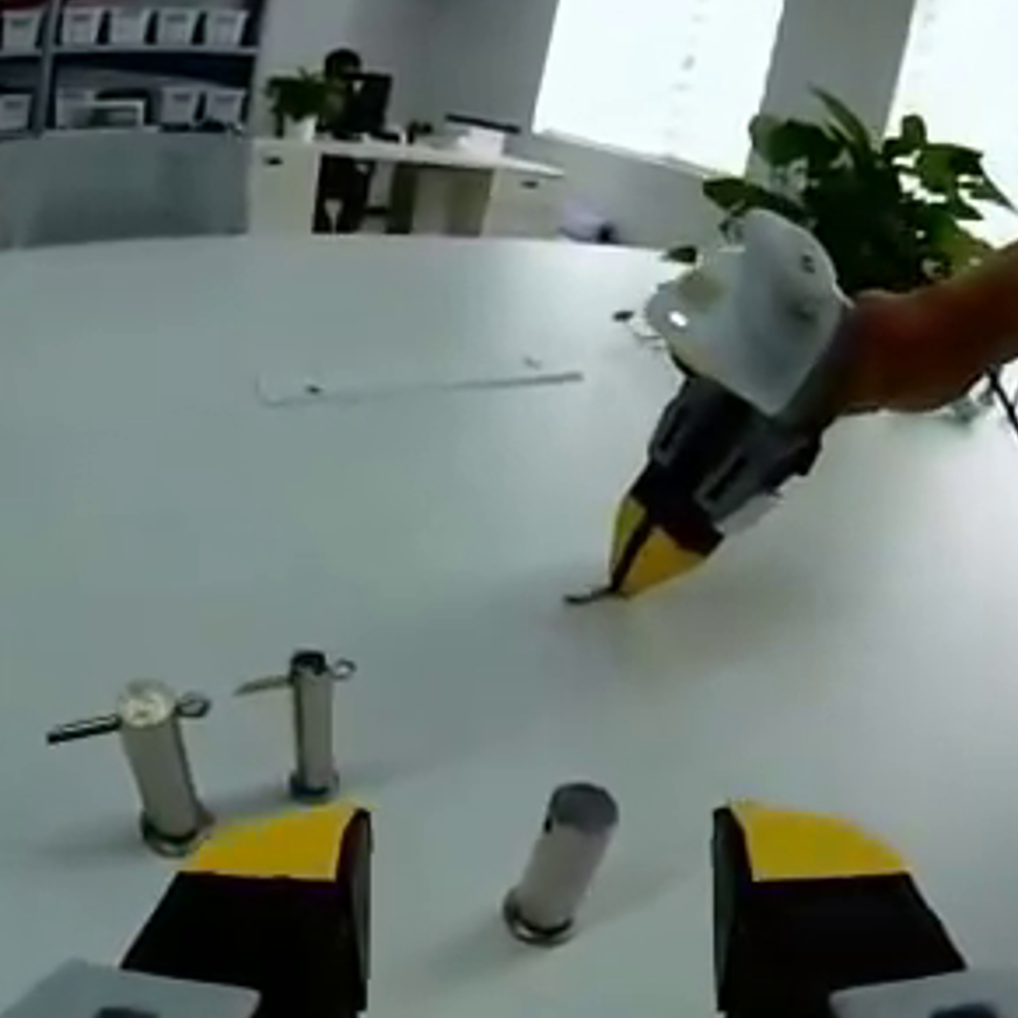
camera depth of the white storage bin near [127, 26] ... 143 in
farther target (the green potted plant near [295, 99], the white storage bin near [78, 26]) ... the white storage bin
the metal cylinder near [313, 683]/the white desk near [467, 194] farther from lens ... the white desk
